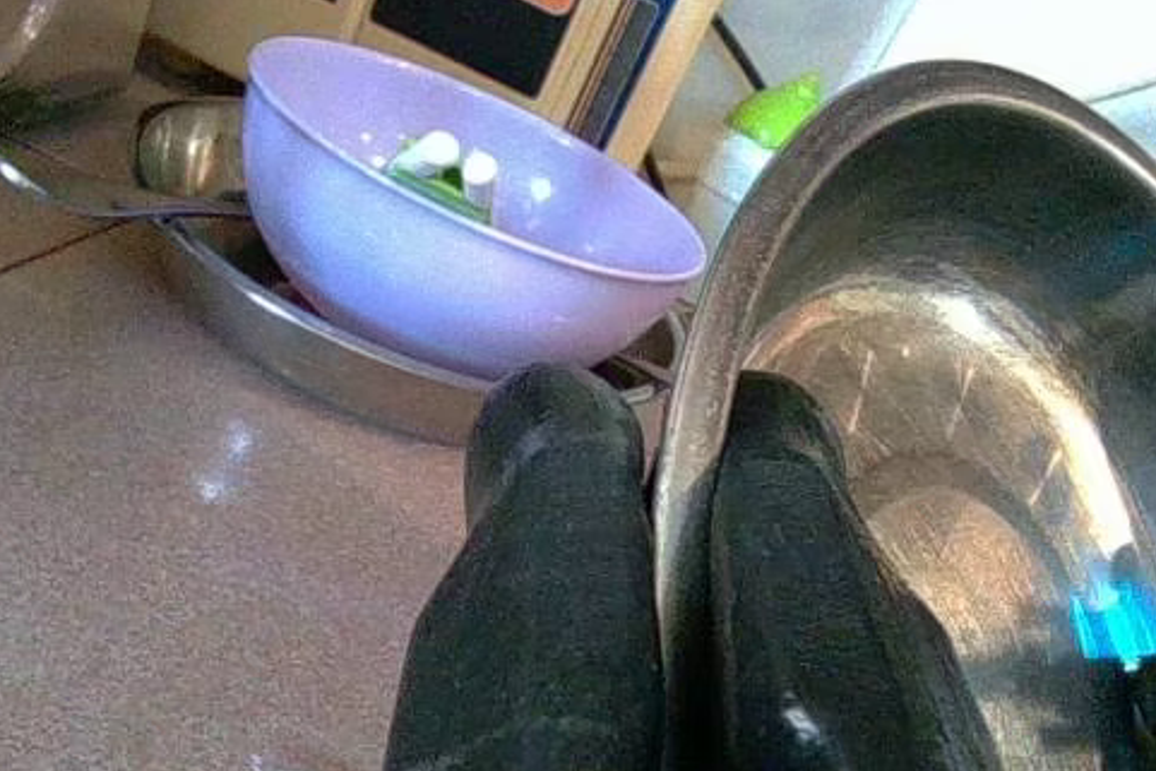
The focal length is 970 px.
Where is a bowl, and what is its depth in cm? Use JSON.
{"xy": [412, 267], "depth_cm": 23.0}
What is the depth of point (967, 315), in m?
0.166
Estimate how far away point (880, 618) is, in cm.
6.3
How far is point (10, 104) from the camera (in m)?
0.288
